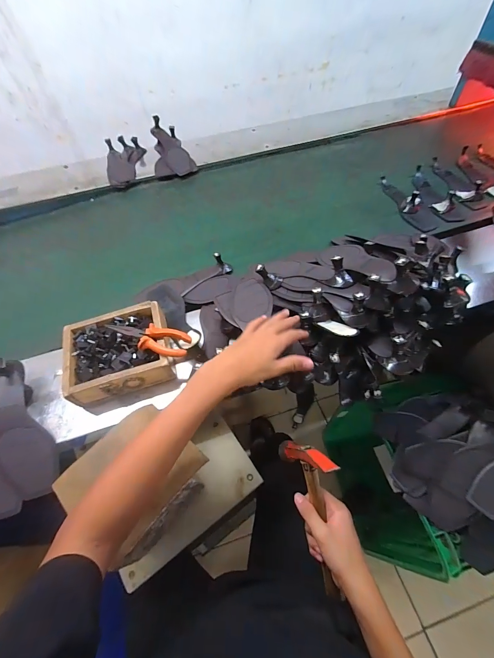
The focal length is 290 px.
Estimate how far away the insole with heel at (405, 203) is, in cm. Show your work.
Edge pixels: (384, 176), (425, 233)
Real size ≈ 19.8 cm
Size in the image = √((425 - 384)² + (233 - 176)²) = 70 px
Depth = focal length · real size / size in the image = 290 · 19.8 / 70 = 82.0 cm
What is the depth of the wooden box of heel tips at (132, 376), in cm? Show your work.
Edge pixels: (62, 395), (171, 361)
Real size ≈ 21.5 cm
Size in the image = √((171 - 62)² + (395 - 361)²) = 114 px
Depth = focal length · real size / size in the image = 290 · 21.5 / 114 = 54.7 cm
